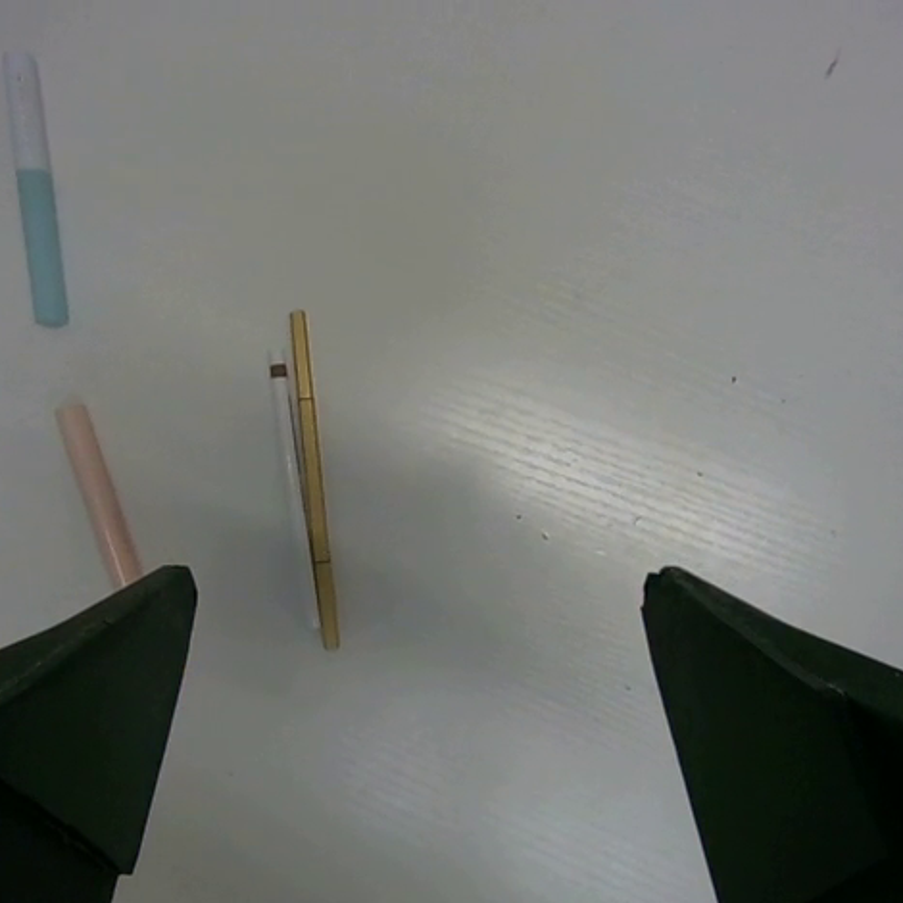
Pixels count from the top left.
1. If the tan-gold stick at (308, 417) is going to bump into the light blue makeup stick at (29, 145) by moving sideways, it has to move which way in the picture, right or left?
left
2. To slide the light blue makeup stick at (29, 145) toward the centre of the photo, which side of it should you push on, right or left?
left
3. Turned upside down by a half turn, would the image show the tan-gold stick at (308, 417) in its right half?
yes
